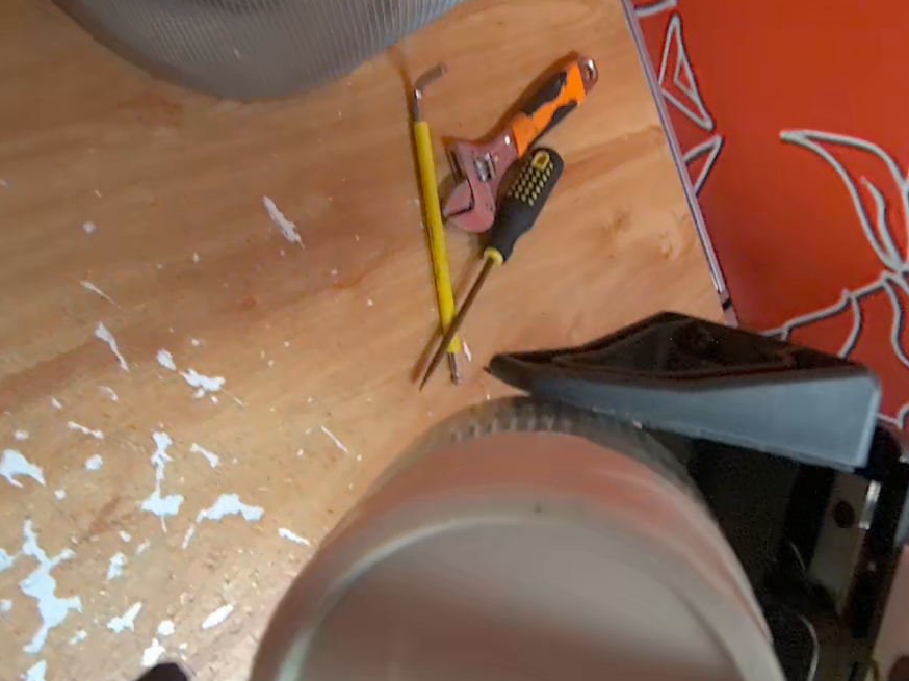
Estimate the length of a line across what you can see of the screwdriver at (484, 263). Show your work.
Physical size ≈ 17.5 cm
Opposite edges: (423, 370), (551, 148)
Apparent size = sqrt((551 - 423)^2 + (370 - 148)^2) = 256 px
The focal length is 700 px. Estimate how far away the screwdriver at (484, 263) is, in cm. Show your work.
Depth = focal length * physical size / apparent size = 700 * 17.5 / 256 = 47.9 cm
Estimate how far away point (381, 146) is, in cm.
43.5
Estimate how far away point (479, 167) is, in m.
0.47
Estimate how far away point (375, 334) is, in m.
0.42
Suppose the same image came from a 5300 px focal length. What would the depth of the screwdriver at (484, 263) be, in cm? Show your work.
Depth = focal length * physical size / apparent size = 5300 * 17.5 / 256 = 362.3 cm
